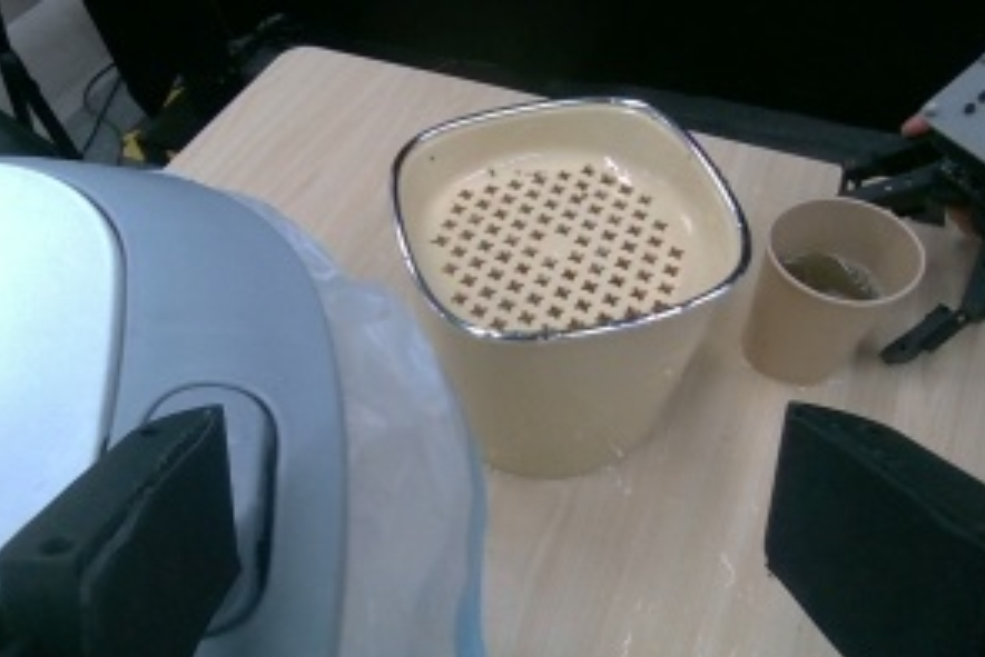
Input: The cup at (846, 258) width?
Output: Approximately 6.8 centimetres.
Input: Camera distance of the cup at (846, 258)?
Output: Approximately 39.0 centimetres.
